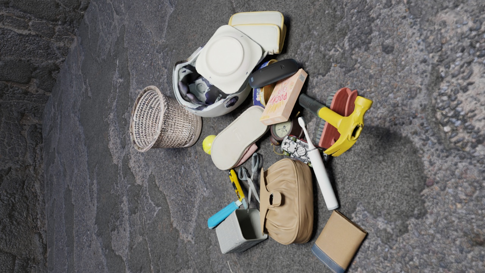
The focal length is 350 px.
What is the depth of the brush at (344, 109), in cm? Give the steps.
Opposite edges: (345, 87), (326, 148)
Actual size parallel to the image plane: about 14.6 cm
Size in the image = sqrt((345 - 326)^2 + (148 - 87)^2) = 64 px
Depth = focal length * actual size / size in the image = 350 * 14.6 / 64 = 79.8 cm
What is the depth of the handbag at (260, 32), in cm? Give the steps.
Opposite edges: (228, 24), (285, 24)
Actual size parallel to the image plane: about 16.0 cm
Size in the image = 285 - 228 = 57 px
Depth = focal length * actual size / size in the image = 350 * 16.0 / 57 = 98.2 cm
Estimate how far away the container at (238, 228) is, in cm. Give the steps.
Opposite edges: (217, 237), (260, 222)
Actual size parallel to the image plane: about 12.7 cm
Size in the image = sqrt((260 - 217)^2 + (237 - 222)^2) = 46 px
Depth = focal length * actual size / size in the image = 350 * 12.7 / 46 = 96.6 cm
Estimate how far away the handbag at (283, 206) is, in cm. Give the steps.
Opposite edges: (286, 157), (286, 244)
Actual size parallel to the image plane: about 21.4 cm
Size in the image = 244 - 157 = 87 px
Depth = focal length * actual size / size in the image = 350 * 21.4 / 87 = 86.1 cm
